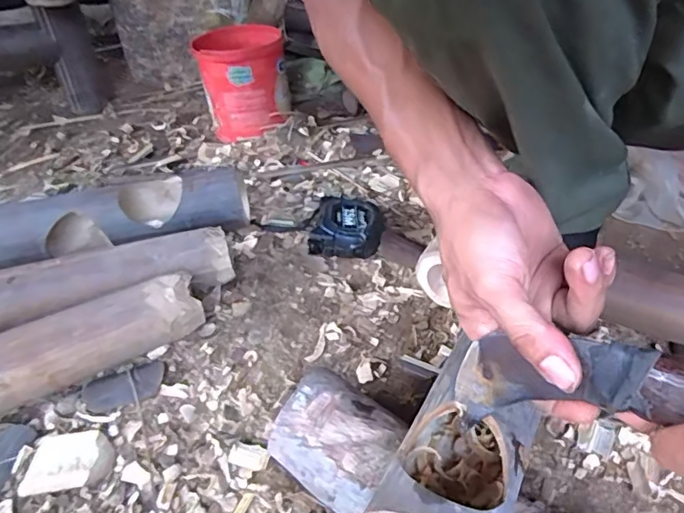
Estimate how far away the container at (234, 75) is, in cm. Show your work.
Edge pixels: (230, 25), (263, 134)
Real size ~ 18.8 cm
Apparent size = sqrt((263 - 230)**2 + (134 - 25)**2) = 114 px
Focal length ~ 520 px
Distance from the camera = focal length * real size / apparent size = 520 * 18.8 / 114 = 85.8 cm
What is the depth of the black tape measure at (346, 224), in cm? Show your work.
Edge pixels: (308, 227), (385, 227)
Real size ~ 9.2 cm
Apparent size = 385 - 308 = 77 px
Distance from the camera = focal length * real size / apparent size = 520 * 9.2 / 77 = 62.1 cm
